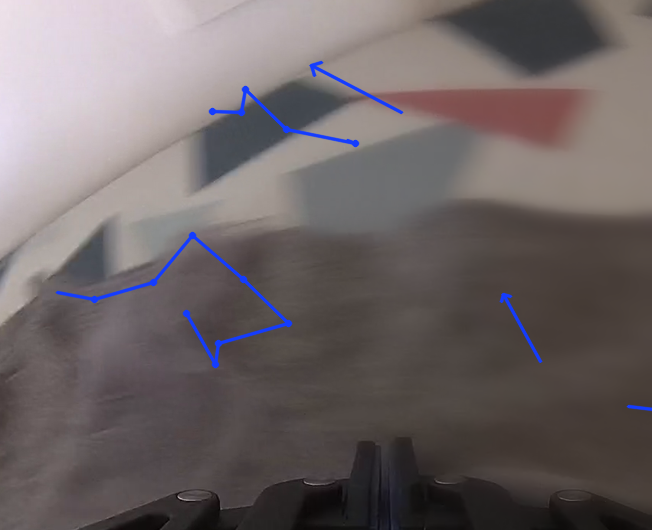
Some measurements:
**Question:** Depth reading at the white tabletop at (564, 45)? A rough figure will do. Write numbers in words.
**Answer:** thirty-two centimetres

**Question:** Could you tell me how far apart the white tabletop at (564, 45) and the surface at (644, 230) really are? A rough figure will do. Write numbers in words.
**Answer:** seventeen centimetres

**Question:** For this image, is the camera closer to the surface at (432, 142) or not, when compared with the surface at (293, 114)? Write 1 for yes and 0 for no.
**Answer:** 1

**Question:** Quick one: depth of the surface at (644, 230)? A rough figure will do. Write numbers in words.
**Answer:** twenty centimetres

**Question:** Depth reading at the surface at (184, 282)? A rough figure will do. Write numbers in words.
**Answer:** twenty-six centimetres

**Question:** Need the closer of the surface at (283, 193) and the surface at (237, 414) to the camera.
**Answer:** the surface at (237, 414)

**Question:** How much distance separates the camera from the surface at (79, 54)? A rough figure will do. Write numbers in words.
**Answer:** thirty-six centimetres

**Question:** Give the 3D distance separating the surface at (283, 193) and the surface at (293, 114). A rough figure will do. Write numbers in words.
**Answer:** eight centimetres

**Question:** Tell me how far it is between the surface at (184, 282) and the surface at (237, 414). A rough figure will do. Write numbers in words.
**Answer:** eight centimetres

